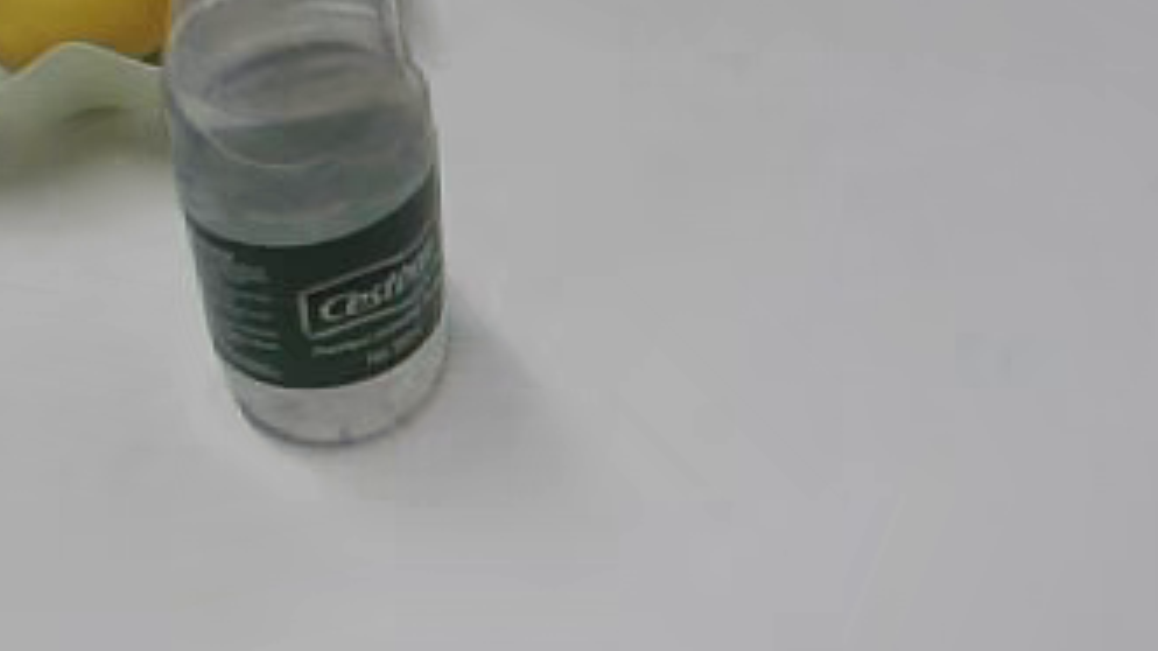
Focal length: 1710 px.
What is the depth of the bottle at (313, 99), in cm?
36.7
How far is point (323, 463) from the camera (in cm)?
43.2
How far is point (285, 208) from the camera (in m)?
0.37
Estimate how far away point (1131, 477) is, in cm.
41.6
